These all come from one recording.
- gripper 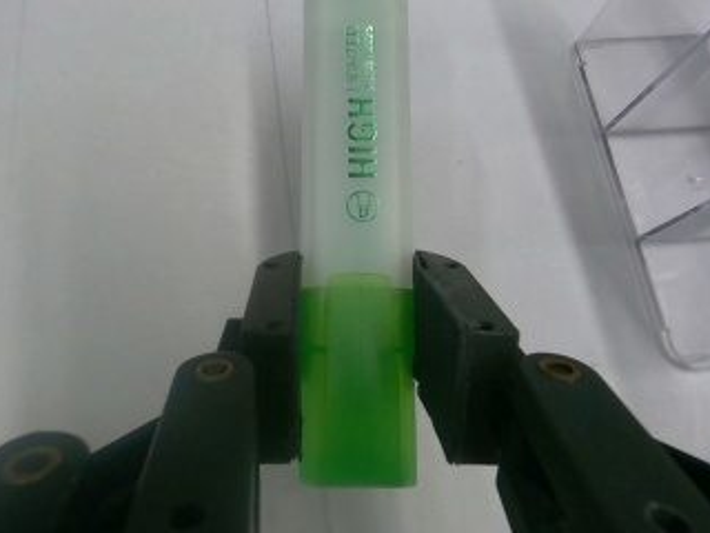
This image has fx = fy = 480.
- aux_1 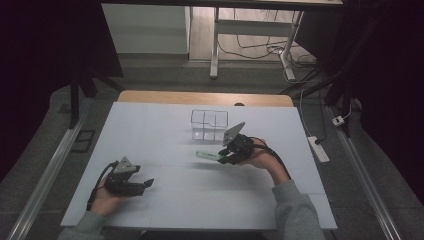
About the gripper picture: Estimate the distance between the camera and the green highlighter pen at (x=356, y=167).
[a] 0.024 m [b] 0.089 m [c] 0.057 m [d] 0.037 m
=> [b]
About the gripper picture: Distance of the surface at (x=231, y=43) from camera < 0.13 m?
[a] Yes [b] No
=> [b]
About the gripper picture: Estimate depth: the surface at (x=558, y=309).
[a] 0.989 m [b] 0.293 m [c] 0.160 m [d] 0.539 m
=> [c]
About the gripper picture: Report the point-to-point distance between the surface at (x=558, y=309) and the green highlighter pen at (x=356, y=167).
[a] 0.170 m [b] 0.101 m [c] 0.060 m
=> [b]
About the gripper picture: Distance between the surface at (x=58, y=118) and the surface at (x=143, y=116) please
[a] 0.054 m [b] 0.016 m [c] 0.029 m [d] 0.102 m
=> [c]
